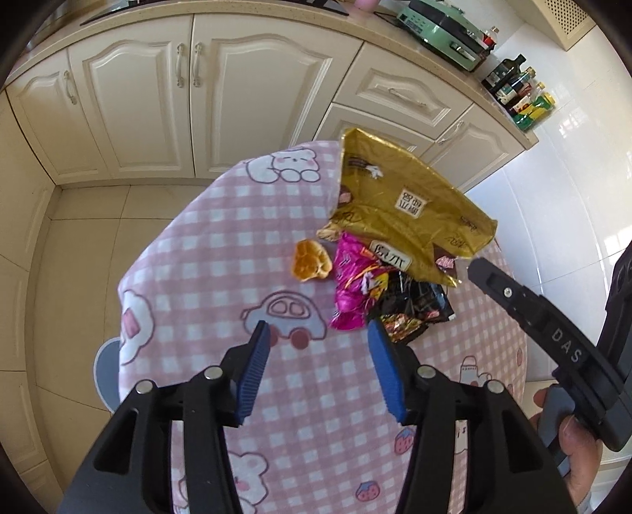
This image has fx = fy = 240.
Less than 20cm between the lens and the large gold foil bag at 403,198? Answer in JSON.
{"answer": true}
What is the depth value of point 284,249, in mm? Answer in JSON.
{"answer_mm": 209}
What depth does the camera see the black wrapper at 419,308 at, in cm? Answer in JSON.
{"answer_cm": 22.0}
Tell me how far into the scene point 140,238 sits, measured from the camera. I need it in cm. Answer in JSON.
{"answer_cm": 77.6}
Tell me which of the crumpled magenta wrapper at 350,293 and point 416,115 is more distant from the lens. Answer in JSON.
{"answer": "point 416,115"}
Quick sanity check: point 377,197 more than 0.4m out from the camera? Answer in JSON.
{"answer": false}
